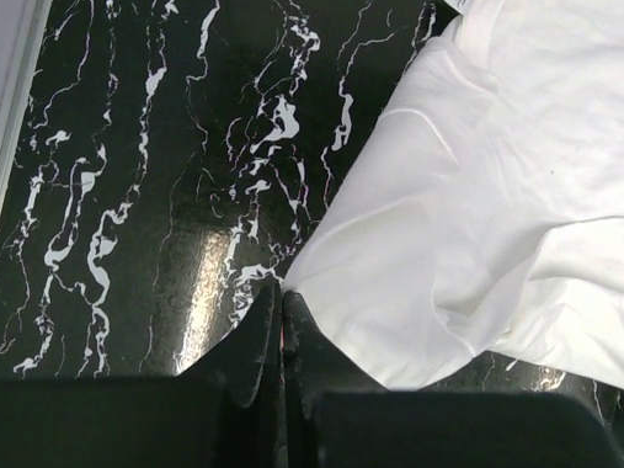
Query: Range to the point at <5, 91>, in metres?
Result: 0.430 metres
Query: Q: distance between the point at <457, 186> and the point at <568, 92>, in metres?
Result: 0.138 metres
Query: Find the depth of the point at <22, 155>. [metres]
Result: 0.428 metres
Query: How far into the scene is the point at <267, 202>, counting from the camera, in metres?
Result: 0.434 metres
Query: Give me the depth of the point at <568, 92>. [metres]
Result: 0.441 metres
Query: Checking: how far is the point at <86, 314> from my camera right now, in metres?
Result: 0.428 metres
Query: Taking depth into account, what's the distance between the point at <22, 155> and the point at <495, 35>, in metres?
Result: 0.446 metres
